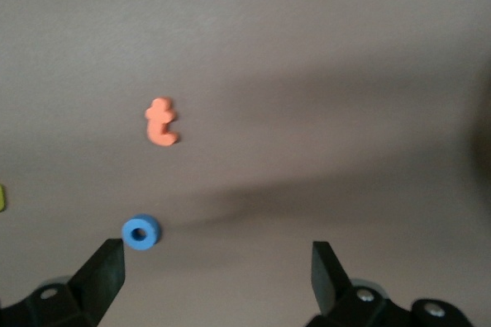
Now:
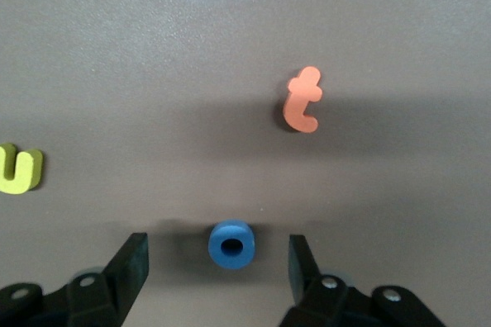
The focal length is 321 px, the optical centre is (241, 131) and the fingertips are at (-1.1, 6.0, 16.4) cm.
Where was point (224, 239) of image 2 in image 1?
[131, 229]
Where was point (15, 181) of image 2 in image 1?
out of view
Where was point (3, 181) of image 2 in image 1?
out of view
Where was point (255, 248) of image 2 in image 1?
[158, 232]
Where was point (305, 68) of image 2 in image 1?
[154, 100]
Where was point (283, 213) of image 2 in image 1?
[173, 204]
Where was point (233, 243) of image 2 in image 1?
[139, 231]
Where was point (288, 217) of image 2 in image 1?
[177, 207]
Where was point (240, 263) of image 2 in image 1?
[147, 244]
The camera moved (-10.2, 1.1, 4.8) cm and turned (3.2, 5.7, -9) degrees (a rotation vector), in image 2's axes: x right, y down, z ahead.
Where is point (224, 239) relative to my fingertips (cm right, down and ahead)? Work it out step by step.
Match in image 1: (131, 229)
Lens distortion: small
With the camera's turn undone = (131, 229) rotated by (-3.2, -5.7, 9) degrees = (75, 231)
Shift in x = 75 - 224 = -149 px
Pixels from centre = 75 - 241 = -166 px
Depth = (focal length × move right - pixels from centre × move ahead) / shift = (321 × (-10.2) - (-166) × 4.8) / (-149) = (-3274.2 - (-796.8)) / (-149) = -2477.4 / (-149) = 16.6 cm
Right of the camera = (x - centre x) × depth / focal length = (224 - 241) × 16.6 / 321 = -0.9 cm
Down from the camera = (y - centre y) × depth / focal length = (239 - 131) × 16.6 / 321 = 5.6 cm
Offset = (right, down, depth) - fingertips = (-0.9, 5.6, 16.6) - (-1.1, 6.0, 16.4) = (0.2, -0.4, 0.2) cm
Would closing now pinch that exact spot? yes
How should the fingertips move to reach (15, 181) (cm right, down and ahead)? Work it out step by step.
Match in image 1: out of view, so can't triangulate
Estimated depth ≈ 16.1 cm
Right of the camera ≈ -11.5 cm
Down from the camera ≈ 2.5 cm
Offset = (right, down, depth) - fingertips = (-11.5, 2.5, 16.1) - (-1.1, 6.0, 16.4) = (-10.4, -3.5, -0.3) cm
Would closing now pinch that exact spot? no
